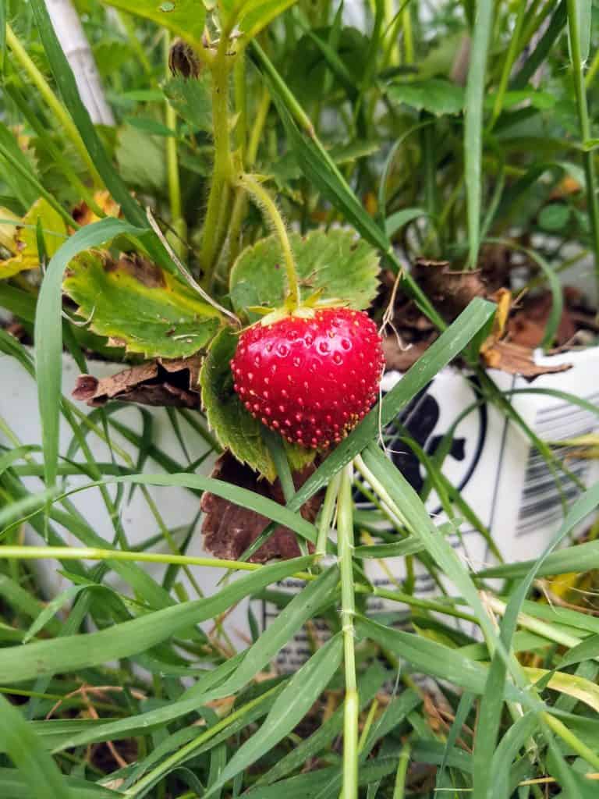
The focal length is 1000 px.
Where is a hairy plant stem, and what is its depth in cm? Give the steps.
Location: (221, 164)
Edges: (209, 286), (226, 30)
Size in pixels = √((226 − 209)² + (286 − 30)²) = 257 px
Real size ≈ 5.1 cm
Distance from the camera = focal length × real size ÷ size in pixels = 1000 × 5.1 ÷ 257 = 19.8 cm
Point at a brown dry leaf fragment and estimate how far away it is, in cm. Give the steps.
Location: (146, 385)
Edges: (72, 392), (197, 378)
Size in pixels = √((197 − 72)² + (392 − 378)²) = 126 px
Real size ≈ 2.5 cm
Distance from the camera = focal length × real size ÷ size in pixels = 1000 × 2.5 ÷ 126 = 19.8 cm
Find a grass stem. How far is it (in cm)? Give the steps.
Location: (51, 101)
Edges: (6, 26), (102, 185)
Size in pixels = √((102 − 6)² + (185 − 26)²) = 186 px
Real size ≈ 3.8 cm
Distance from the camera = focal length × real size ÷ size in pixels = 1000 × 3.8 ÷ 186 = 20.4 cm
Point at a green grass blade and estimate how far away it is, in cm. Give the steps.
Location: (225, 493)
Edges: (72, 488), (313, 527)
Size in pixels = √((313 − 72)² + (527 − 488)²) = 244 px
Real size ≈ 4.3 cm
Distance from the camera = focal length × real size ÷ size in pixels = 1000 × 4.3 ÷ 244 = 17.6 cm
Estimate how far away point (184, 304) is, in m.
0.213
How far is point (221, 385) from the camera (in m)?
0.202
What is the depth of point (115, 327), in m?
0.203
